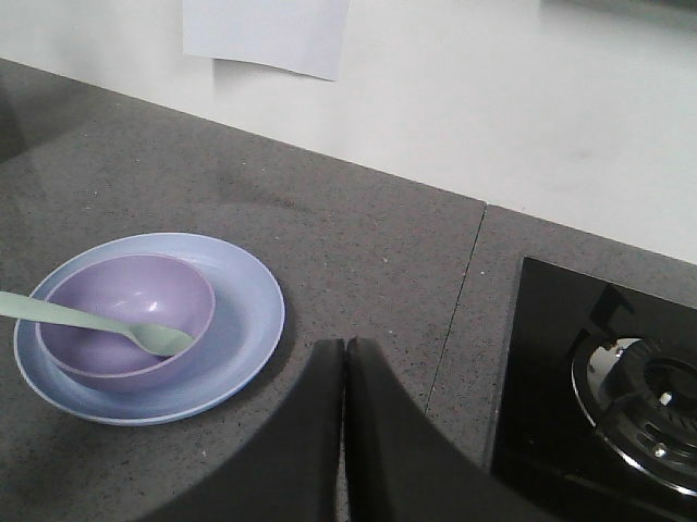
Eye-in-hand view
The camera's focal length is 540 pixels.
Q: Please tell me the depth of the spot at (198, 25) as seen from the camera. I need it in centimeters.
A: 66.1
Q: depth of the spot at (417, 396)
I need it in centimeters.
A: 46.2
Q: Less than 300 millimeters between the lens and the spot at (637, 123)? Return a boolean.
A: false
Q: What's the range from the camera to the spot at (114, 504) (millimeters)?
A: 365
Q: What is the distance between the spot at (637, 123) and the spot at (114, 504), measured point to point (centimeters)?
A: 60.8
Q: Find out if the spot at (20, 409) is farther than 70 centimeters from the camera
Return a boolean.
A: false
